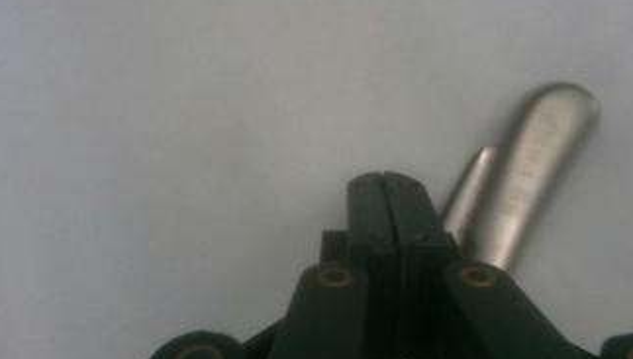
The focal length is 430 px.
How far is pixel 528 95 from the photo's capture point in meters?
0.117

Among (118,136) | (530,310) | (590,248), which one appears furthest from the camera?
(118,136)

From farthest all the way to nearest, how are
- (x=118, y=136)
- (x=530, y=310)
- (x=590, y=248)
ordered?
(x=118, y=136) > (x=590, y=248) > (x=530, y=310)

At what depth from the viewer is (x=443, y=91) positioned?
120mm

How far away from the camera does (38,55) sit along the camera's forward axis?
0.135m

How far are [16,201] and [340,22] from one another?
0.345ft

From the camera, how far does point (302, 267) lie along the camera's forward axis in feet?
0.364

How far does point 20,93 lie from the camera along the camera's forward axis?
132mm

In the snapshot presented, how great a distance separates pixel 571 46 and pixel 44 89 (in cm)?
15.7

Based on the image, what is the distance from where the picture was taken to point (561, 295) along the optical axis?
0.339ft

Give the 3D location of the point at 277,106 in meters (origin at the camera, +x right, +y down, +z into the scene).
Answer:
(-0.011, -0.021, 0.123)

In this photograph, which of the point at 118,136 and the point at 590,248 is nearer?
the point at 590,248

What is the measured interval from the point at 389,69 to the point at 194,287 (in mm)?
80

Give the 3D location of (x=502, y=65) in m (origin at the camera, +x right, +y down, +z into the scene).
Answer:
(0.054, -0.033, 0.120)

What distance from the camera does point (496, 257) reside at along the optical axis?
106 millimetres

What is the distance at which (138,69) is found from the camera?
0.130 m

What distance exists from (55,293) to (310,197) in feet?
0.234

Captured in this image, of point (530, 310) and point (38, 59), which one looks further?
point (38, 59)

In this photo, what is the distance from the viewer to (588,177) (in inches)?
4.32

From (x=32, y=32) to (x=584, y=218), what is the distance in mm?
171

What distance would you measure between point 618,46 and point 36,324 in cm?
17.8

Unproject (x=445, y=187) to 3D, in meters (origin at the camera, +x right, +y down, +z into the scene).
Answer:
(0.035, 0.002, 0.113)
